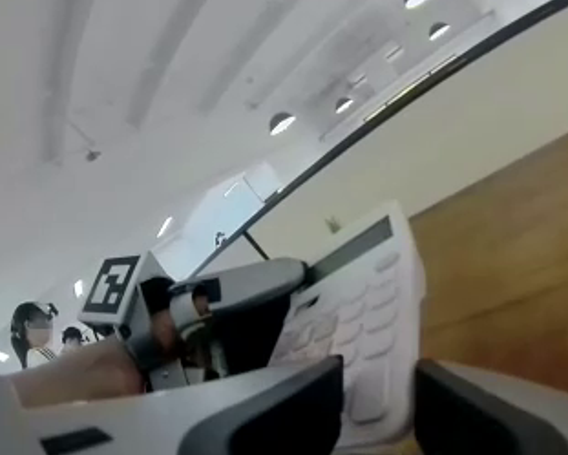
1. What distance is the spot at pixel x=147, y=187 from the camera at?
roughly 18 feet
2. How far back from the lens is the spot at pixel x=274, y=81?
roughly 16 feet
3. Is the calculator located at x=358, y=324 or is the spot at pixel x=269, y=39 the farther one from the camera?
the spot at pixel x=269, y=39
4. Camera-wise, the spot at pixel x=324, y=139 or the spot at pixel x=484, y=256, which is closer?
the spot at pixel x=484, y=256
